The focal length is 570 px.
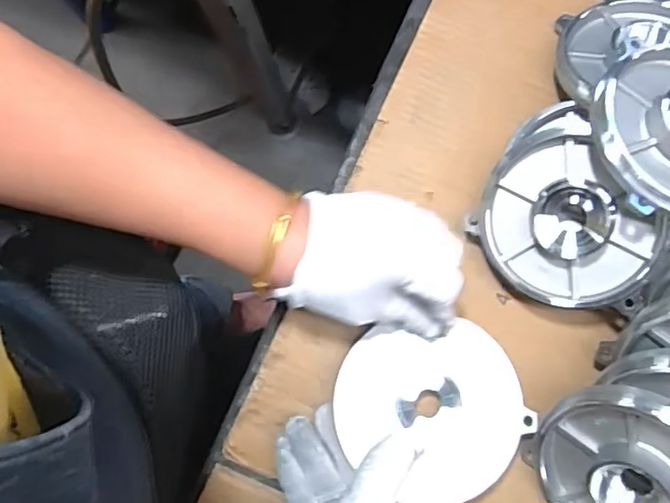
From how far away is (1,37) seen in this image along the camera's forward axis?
0.265 metres

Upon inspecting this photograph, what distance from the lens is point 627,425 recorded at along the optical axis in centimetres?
31.1

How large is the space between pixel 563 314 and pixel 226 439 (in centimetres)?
23.5

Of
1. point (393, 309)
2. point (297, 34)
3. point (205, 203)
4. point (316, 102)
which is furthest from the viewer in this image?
point (316, 102)

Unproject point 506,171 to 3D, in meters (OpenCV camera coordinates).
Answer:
(0.110, -0.051, 0.356)

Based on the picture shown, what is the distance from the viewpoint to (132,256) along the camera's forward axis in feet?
1.283

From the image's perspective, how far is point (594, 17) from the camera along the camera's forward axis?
394 mm

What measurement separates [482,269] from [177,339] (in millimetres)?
203

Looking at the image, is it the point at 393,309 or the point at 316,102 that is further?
the point at 316,102

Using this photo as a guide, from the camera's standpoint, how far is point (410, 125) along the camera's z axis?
40.3cm

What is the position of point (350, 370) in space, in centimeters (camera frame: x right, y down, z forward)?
(1.0, 7.4, 36.5)

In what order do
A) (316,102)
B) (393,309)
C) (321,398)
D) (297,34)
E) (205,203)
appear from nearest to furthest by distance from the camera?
(205,203), (393,309), (321,398), (297,34), (316,102)

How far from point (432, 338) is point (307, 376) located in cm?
8.6

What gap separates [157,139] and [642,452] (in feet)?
1.010

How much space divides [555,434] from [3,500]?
0.291 m

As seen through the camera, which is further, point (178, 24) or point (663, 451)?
point (178, 24)

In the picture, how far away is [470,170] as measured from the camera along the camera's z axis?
389 millimetres

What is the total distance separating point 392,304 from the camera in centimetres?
33.4

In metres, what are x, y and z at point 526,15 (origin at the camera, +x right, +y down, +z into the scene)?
(0.143, -0.176, 0.407)

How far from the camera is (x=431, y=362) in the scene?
36.1 centimetres

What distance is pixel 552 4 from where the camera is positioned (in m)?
0.406

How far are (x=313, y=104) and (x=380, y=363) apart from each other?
37.16 inches

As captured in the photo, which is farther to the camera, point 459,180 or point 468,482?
point 459,180
